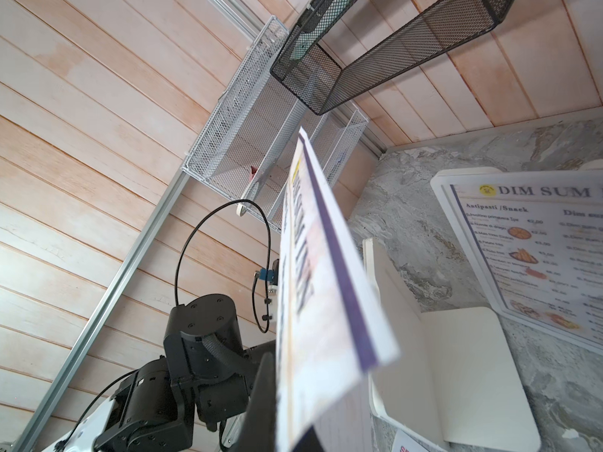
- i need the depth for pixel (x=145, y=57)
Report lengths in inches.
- 20.1 in
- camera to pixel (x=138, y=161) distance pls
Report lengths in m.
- 0.526 m
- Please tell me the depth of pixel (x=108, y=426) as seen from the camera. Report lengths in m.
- 0.230 m
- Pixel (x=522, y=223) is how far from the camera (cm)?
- 24.4 cm
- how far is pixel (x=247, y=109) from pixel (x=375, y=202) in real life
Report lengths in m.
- 0.381 m
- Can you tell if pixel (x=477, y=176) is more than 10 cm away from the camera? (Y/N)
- Y
